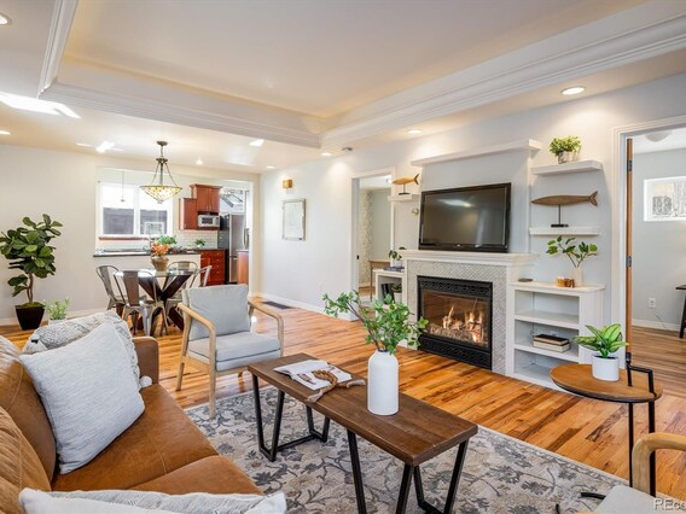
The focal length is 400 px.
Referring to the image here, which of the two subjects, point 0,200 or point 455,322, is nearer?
point 455,322

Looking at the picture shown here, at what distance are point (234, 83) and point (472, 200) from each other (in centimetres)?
282

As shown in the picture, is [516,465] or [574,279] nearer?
[516,465]

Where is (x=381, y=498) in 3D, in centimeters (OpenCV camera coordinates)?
(18, 115, 192)

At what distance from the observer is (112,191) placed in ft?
28.3

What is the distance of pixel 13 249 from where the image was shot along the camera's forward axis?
506 centimetres

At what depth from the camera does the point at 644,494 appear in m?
1.21

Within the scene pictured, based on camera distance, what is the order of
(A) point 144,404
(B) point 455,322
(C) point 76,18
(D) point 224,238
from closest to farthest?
(A) point 144,404 → (C) point 76,18 → (B) point 455,322 → (D) point 224,238

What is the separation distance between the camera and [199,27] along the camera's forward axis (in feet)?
10.3

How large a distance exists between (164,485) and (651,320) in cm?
663

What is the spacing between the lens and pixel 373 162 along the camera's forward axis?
18.3 feet

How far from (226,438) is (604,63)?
3.71 metres

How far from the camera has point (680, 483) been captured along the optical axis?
2.06 meters

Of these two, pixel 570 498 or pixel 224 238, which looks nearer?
pixel 570 498

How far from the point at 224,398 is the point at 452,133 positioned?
11.9ft

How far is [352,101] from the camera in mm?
4901

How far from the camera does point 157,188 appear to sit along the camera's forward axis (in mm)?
5872

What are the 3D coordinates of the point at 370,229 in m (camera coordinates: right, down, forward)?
(0.67, -0.67, 9.83)

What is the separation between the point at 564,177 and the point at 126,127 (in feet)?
15.3

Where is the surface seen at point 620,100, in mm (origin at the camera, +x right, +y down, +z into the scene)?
(2318, -1308, 3352)

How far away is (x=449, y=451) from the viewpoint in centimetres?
232

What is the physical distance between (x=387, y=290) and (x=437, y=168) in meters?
1.72

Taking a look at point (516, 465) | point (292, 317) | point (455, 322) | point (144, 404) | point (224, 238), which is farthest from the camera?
point (224, 238)
